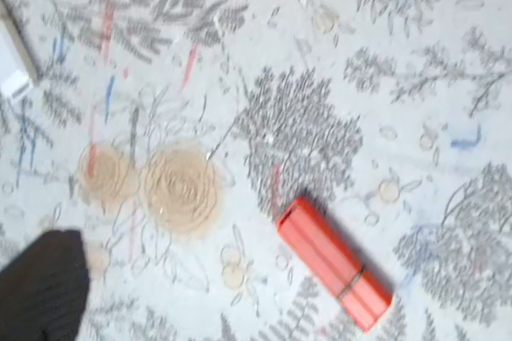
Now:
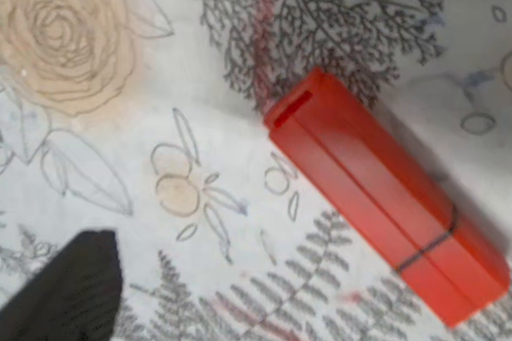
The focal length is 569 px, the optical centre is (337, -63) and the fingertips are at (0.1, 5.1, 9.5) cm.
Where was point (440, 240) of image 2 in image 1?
[355, 277]
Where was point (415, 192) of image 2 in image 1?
[344, 255]
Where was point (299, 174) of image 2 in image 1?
[292, 253]
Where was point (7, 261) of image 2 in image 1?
[136, 332]
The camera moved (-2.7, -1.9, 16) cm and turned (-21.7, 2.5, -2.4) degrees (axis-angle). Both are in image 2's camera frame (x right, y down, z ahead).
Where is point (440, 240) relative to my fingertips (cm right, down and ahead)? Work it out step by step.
Match in image 1: (355, 277)
Lens distortion: small, but non-square pixels can throw off triangulation
Depth ≈ 11.1 cm
Right of the camera ≈ 2.0 cm
Down from the camera ≈ 5.5 cm
Offset = (right, down, depth) - fingertips = (2.0, 5.5, 11.1) - (0.1, 5.1, 9.5) = (1.9, 0.4, 1.6) cm
Between the fingers? maybe
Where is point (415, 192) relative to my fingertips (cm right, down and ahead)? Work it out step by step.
Match in image 1: (344, 255)
Lens distortion: small, but non-square pixels can throw off triangulation
Depth ≈ 11.1 cm
Right of the camera ≈ 1.5 cm
Down from the camera ≈ 4.7 cm
Offset = (right, down, depth) - fingertips = (1.5, 4.7, 11.1) - (0.1, 5.1, 9.5) = (1.4, -0.4, 1.6) cm
Between the fingers? no
